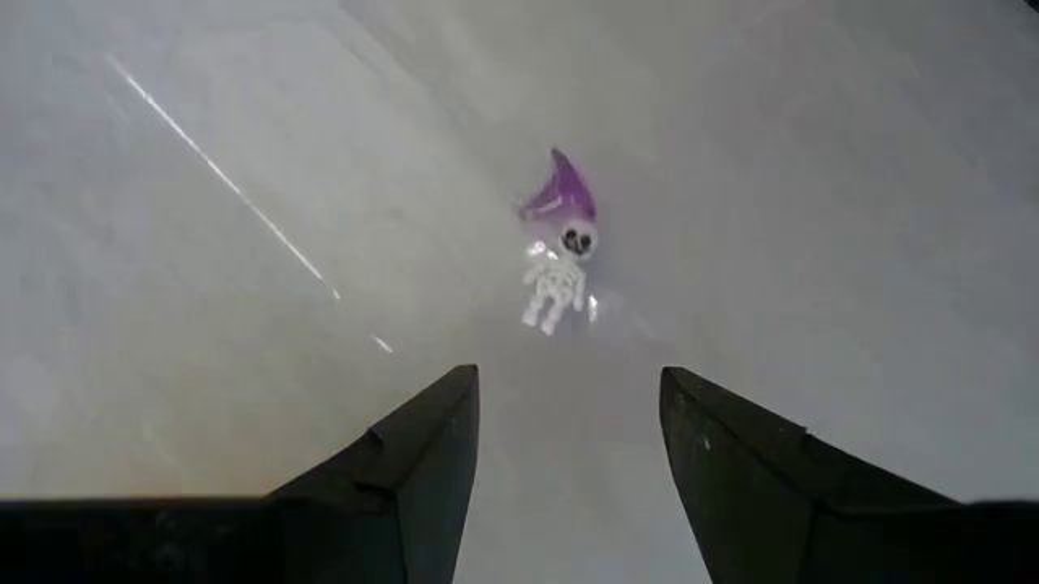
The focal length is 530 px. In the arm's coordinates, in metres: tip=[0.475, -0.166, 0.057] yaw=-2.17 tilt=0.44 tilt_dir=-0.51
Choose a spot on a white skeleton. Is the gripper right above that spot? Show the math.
White skeleton: pixel (554, 286)
Where the gripper would land: (565, 374)
Gap right in the picture ≈ -0.004 m
Gap up in the picture ≈ 0.027 m
Picture right, in the arm's axes = (cos(yaw), sin(yaw)) = (cos(-2.17), sin(-2.17)) = (-0.564, -0.826)
Picture up, in the arm's axes = (-sin(yaw), cos(yaw)) = (0.826, -0.564)
Move = gap right * picture right + gap up * picture up = -0.004 * (-0.564, -0.826) + 0.027 * (0.826, -0.564) = (0.025, -0.012) m
Goal = tip + move = (0.475, -0.166) + (0.025, -0.012) = (0.500, -0.178) m
Length of the move = sqrt(0.025^2 + (-0.012)^2) = 0.028 m
Lined up (within 0.02 m)? 0.028 >= 0.02, so no
